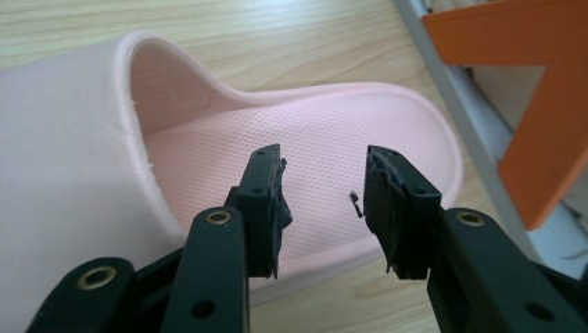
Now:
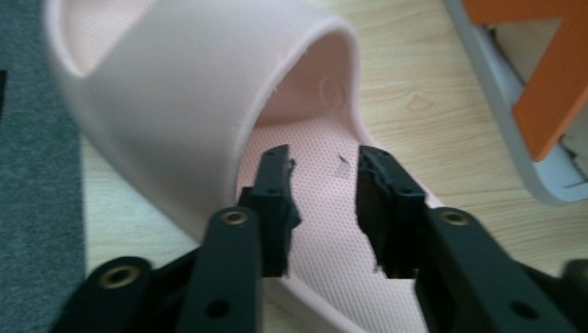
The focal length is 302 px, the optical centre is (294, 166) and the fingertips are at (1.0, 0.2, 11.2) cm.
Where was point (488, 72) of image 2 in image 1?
[468, 120]
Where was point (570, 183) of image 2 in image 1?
[572, 254]
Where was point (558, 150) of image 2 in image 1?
[560, 210]
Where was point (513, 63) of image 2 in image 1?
[497, 107]
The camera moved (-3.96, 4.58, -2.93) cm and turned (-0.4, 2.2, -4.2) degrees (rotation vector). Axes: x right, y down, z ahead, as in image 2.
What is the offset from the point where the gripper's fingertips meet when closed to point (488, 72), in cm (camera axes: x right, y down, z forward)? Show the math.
Match in image 1: (468, 120)
Lens distortion: small
With the camera's turn undone = (468, 120) rotated by (0.4, -2.2, 4.2) degrees = (456, 131)
Parallax in y = 131 - 72 = 59 px
Pixels from centre = 131 - 166 = -35 px
Depth = (focal length * move down - pixels from centre * move ahead) / parallax = (302 * 4.58 - (-35) * (-2.93)) / 59 = (1383.16 - 102.55) / 59 = 1280.61 / 59 = 21.7 cm
Right of the camera: about 14.1 cm
Down from the camera: about -6.8 cm
From the fingertips = (right, down, depth) - fingertips = (14.1, -6.8, 21.7) - (1.0, 0.2, 11.2) = (13.1, -7.0, 10.5) cm
If I closed now, would that point be between the fingertips? no
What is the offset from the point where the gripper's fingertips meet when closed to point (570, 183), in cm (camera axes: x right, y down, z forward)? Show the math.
Match in image 1: (572, 254)
Lens distortion: small
With the camera's turn undone = (572, 254) rotated by (0.4, -2.2, 4.2) degrees = (544, 268)
Parallax in y = 268 - 183 = 85 px
Pixels from centre = 268 - 166 = 102 px
Depth = (focal length * move down - pixels from centre * move ahead) / parallax = (302 * 4.58 - 102 * (-2.93)) / 85 = (1383.16 - (-298.86)) / 85 = 1682.02 / 85 = 19.8 cm
Right of the camera: about 18.3 cm
Down from the camera: about 1.1 cm
From the fingertips = (right, down, depth) - fingertips = (18.3, 1.1, 19.8) - (1.0, 0.2, 11.2) = (17.3, 0.9, 8.6) cm
If I closed now, would that point be between the fingertips? no
